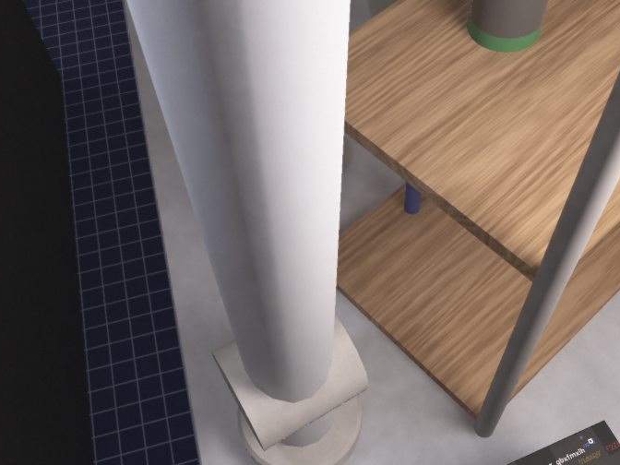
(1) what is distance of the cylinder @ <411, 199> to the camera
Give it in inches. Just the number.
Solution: 32.7
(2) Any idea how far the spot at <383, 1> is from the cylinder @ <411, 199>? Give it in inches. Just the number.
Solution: 13.0
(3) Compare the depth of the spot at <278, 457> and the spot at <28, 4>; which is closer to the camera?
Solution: spot at <278, 457>
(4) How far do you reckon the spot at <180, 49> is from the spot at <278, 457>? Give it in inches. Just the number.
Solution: 21.5
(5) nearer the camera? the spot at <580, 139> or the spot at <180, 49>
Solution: spot at <180, 49>
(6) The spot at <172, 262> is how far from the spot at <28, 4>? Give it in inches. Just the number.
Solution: 70.6
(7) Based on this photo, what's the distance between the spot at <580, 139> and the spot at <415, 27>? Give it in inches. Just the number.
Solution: 6.9
